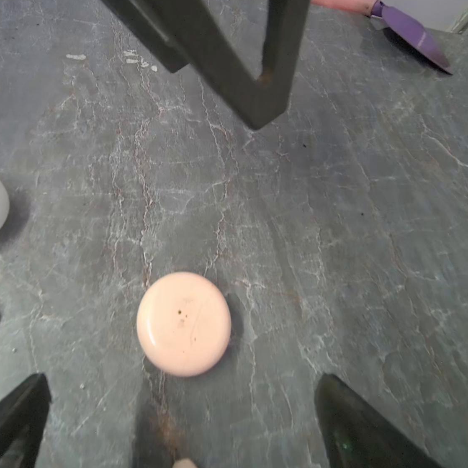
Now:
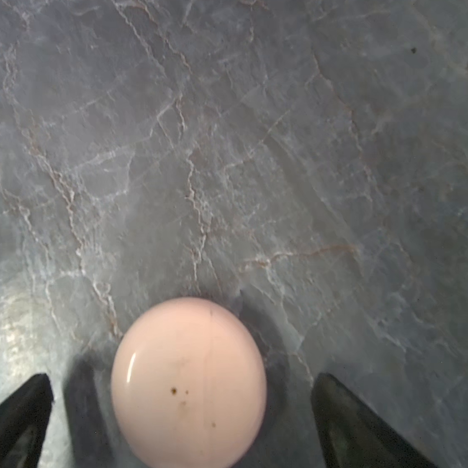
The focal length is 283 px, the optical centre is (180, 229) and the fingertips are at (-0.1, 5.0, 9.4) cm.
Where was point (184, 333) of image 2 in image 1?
[194, 287]
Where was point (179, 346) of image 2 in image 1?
[189, 291]
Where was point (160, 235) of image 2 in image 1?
[192, 244]
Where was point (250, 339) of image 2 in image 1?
[228, 312]
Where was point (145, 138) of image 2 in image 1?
[202, 192]
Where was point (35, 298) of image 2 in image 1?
[107, 245]
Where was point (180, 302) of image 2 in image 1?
[195, 274]
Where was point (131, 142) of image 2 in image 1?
[194, 190]
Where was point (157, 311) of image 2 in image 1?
[180, 273]
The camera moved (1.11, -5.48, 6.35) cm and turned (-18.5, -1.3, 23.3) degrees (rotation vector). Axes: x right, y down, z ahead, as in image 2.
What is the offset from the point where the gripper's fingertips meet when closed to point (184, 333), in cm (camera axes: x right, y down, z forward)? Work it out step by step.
Match in image 1: (194, 287)
Lens distortion: small
Without the rotation = (194, 287) rotated by (18.5, 1.3, -23.3) degrees = (203, 186)
Parallax in y = 186 - 333 = -147 px
Pixels from centre = 186 - 229 = -43 px
Depth = (focal length * move down - pixels from centre * move ahead) / parallax = (283 * (-5.48) - (-43) * 6.35) / (-147) = (-1550.84 - (-273.05)) / (-147) = -1277.79 / (-147) = 8.7 cm
Right of the camera: about 0.1 cm
Down from the camera: about 3.0 cm
From the fingertips = (right, down, depth) - fingertips = (0.1, 3.0, 8.7) - (-0.1, 5.0, 9.4) = (0.2, -2.0, -0.7) cm
Would closing now pinch that exact spot? no
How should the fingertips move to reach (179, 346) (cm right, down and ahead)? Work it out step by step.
Match in image 1: (189, 291)
Lens distortion: small
Without the rotation = (189, 291) rotated by (18.5, 1.3, -23.3) degrees = (200, 191)
Parallax in y = 191 - 346 = -155 px
Pixels from centre = 191 - 229 = -38 px
Depth = (focal length * move down - pixels from centre * move ahead) / parallax = (283 * (-5.48) - (-38) * 6.35) / (-155) = (-1550.84 - (-241.3)) / (-155) = -1309.54 / (-155) = 8.4 cm
Right of the camera: about 0.0 cm
Down from the camera: about 3.3 cm
From the fingertips = (right, down, depth) - fingertips = (0.0, 3.3, 8.4) - (-0.1, 5.0, 9.4) = (0.1, -1.7, -1.0) cm
Would closing now pinch that exact spot? no
